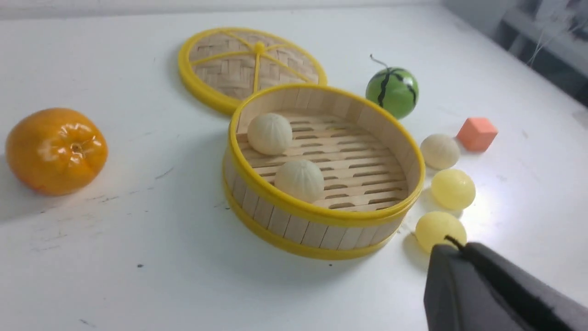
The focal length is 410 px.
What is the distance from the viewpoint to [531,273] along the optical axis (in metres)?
0.46

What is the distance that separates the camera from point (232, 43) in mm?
611

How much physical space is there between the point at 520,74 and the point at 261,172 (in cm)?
66.2

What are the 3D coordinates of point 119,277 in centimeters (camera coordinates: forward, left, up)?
(35.2, 15.0, -9.1)

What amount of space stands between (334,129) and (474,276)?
1.415 feet

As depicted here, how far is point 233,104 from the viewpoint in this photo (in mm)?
534

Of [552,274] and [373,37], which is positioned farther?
[373,37]

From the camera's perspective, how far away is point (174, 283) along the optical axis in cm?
36.0

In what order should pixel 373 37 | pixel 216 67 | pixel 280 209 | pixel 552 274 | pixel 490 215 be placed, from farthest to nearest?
1. pixel 373 37
2. pixel 216 67
3. pixel 490 215
4. pixel 552 274
5. pixel 280 209

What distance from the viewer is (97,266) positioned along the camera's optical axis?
0.35 metres

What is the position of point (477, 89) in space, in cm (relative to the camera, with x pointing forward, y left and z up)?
(74.8, -32.5, 14.5)

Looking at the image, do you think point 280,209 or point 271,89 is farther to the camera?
point 271,89

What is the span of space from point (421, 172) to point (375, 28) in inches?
19.27

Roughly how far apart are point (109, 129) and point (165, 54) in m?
0.18

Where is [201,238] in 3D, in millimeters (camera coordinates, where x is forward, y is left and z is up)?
(399, 91, -65)

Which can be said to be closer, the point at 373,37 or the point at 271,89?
the point at 271,89

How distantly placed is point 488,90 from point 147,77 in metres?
0.58

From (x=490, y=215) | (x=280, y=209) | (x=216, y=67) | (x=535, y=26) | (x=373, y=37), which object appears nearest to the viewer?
(x=280, y=209)

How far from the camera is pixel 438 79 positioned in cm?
74.3

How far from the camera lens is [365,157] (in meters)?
0.50

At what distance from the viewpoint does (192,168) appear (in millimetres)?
462

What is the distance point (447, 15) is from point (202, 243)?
869 mm

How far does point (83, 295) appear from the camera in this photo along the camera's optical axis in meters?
0.34
